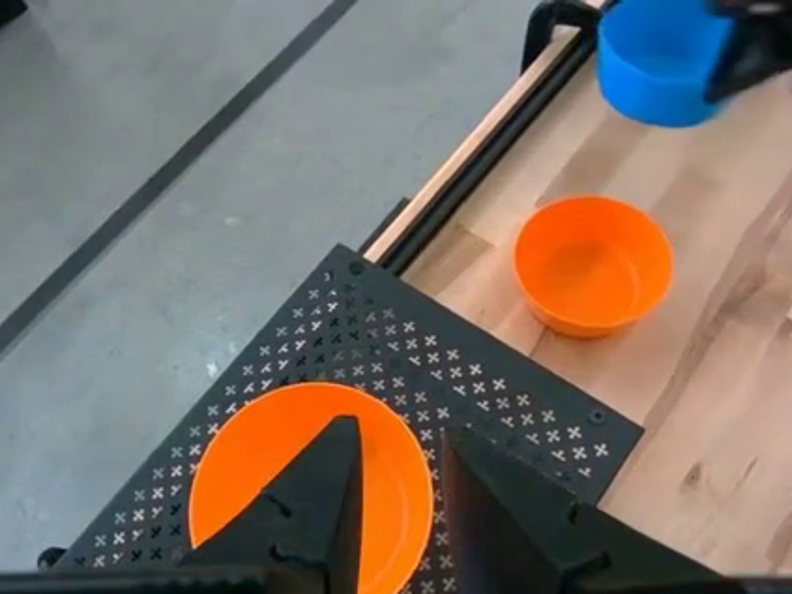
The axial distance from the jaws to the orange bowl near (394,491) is 15.3 cm.
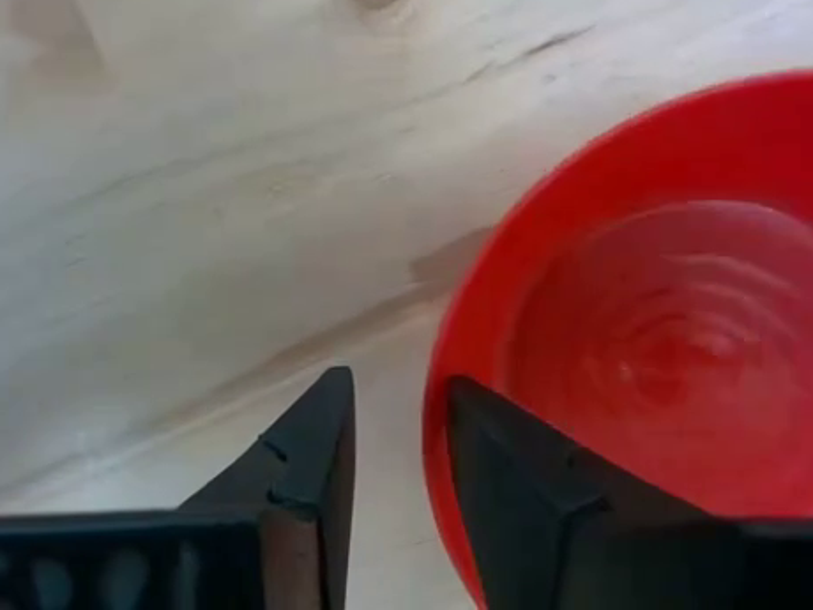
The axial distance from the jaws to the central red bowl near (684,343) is 2.6 cm.
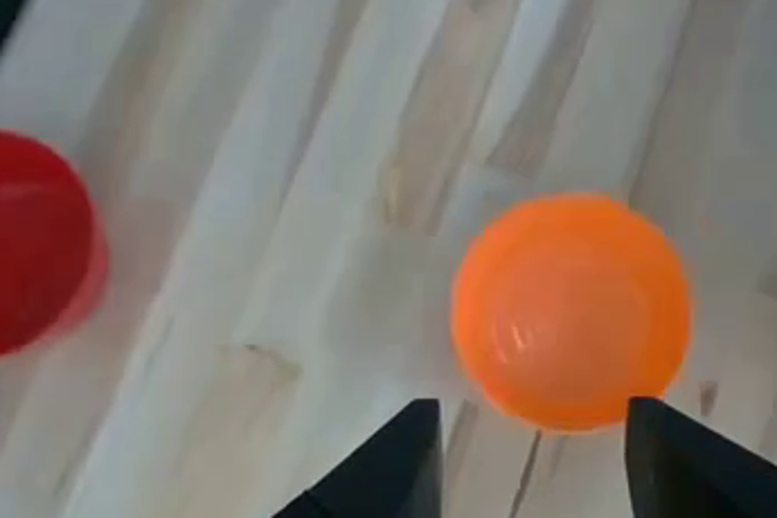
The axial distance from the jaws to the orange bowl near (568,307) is 28.7 cm.
